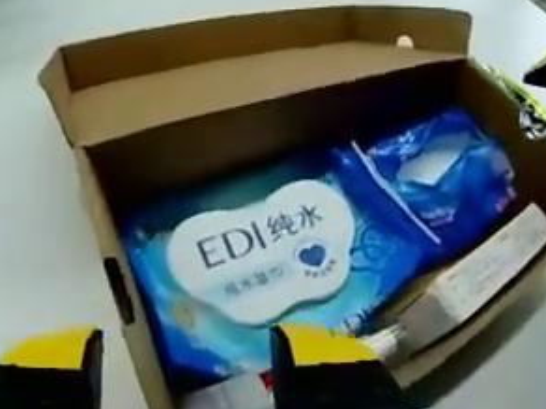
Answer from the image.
Depth estimate for point (518, 146), please. 25.6 cm
For point (43, 288) and point (397, 406), how much farther from the camera is the first? 13.5 cm
Which of point (171, 38) and point (341, 210) is the camera farther from? Point (171, 38)
what depth is point (285, 152) at 24.4 cm
please estimate depth for point (283, 182) 24.4 cm
